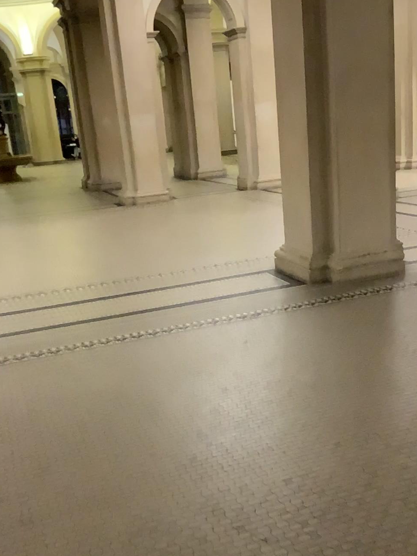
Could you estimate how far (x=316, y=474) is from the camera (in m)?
2.97

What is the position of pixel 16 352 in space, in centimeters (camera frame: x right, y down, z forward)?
(-137, 53, 489)

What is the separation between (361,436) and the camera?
10.8 ft

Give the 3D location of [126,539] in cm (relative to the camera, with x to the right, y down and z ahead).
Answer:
(-32, 101, 262)

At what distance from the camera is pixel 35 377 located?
4.47m

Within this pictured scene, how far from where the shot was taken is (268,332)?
4886mm

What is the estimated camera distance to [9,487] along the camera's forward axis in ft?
10.2

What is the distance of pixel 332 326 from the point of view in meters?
4.91

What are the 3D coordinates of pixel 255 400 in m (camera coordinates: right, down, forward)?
(0.26, 0.68, 3.78)

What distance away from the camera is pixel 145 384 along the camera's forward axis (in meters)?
4.17

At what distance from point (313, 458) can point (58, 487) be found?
1.17m

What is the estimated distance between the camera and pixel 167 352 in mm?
4682

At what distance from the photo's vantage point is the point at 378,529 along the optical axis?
254cm
